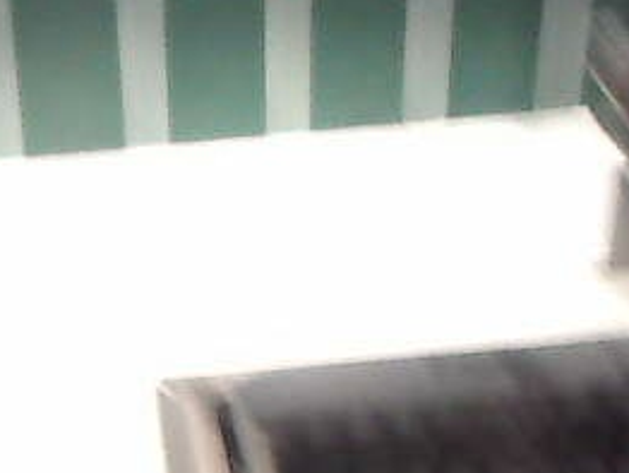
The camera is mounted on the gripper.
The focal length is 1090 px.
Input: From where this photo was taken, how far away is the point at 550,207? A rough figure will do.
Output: 0.63m
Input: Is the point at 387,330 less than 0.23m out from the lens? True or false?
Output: False
